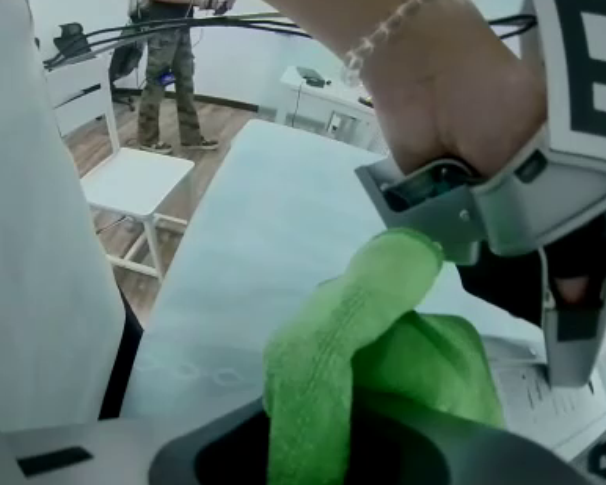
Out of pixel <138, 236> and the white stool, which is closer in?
The white stool

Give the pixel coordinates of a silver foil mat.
No silver foil mat in view

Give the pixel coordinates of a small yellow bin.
Can't see any small yellow bin

